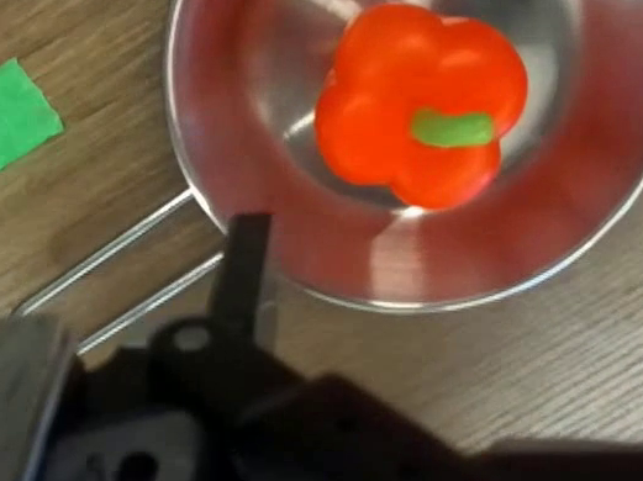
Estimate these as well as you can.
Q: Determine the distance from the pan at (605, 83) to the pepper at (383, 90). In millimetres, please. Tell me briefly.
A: Approximately 73 millimetres.
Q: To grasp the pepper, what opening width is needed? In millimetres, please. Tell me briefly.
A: The pepper: about 48 millimetres.
